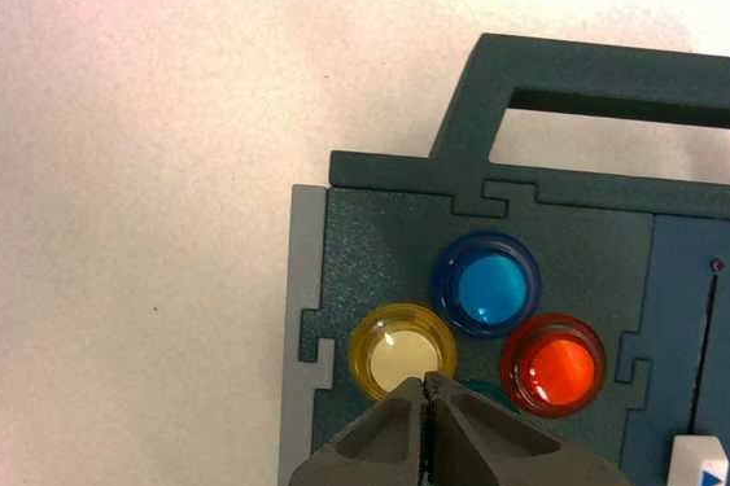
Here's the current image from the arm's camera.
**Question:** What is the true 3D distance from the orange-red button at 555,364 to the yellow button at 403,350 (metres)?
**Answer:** roughly 0.045 m

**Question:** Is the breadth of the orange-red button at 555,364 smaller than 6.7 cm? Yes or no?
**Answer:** yes

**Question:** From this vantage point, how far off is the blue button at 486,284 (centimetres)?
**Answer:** roughly 16.0 cm

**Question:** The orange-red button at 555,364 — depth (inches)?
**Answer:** roughly 6.4 in

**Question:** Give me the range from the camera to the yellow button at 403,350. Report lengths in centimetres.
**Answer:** roughly 16.2 cm

